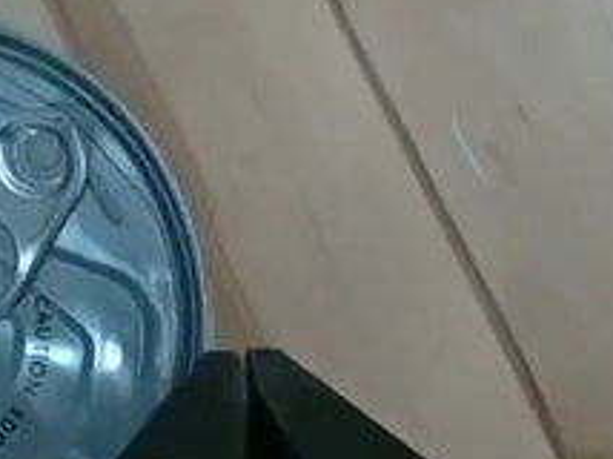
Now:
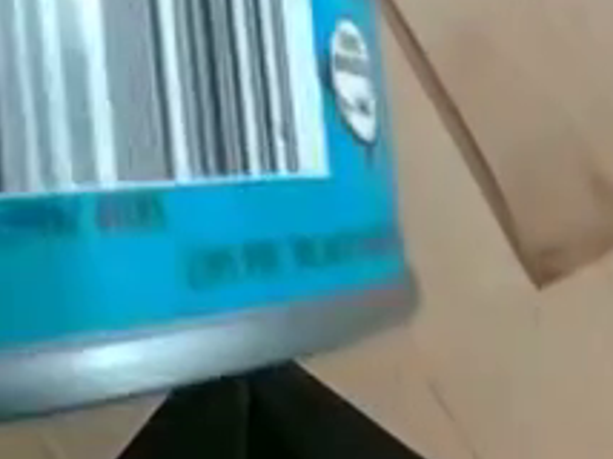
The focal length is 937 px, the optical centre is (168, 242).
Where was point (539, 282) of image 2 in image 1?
out of view
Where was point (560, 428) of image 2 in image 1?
out of view
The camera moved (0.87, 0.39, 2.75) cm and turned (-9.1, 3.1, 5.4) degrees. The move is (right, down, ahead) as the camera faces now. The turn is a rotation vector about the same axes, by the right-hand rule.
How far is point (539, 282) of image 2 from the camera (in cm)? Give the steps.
Match in image 1: out of view, so can't triangulate
Estimated depth ≈ 12.6 cm
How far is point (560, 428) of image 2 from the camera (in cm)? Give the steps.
Match in image 1: out of view, so can't triangulate
Estimated depth ≈ 12.6 cm
